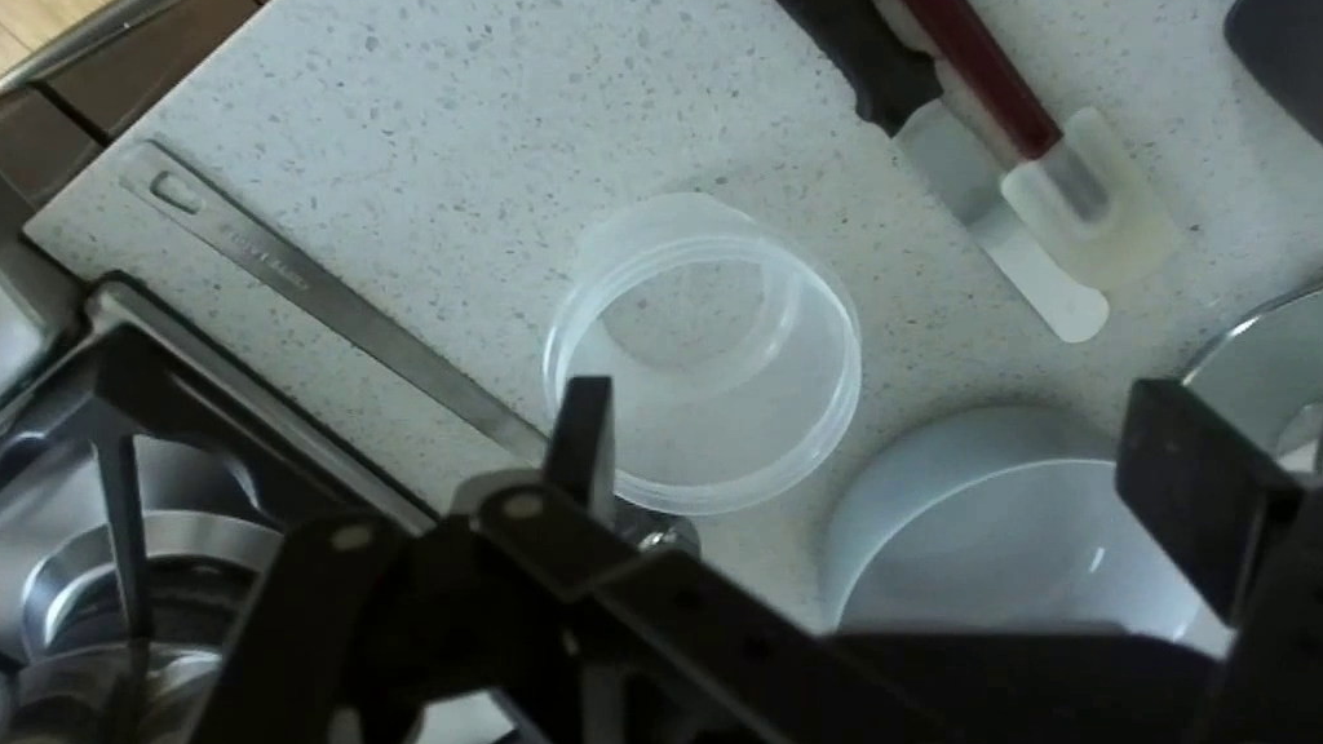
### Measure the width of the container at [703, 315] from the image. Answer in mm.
Best guess: 115 mm.

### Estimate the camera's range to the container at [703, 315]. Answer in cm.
Depth: 40.5 cm.

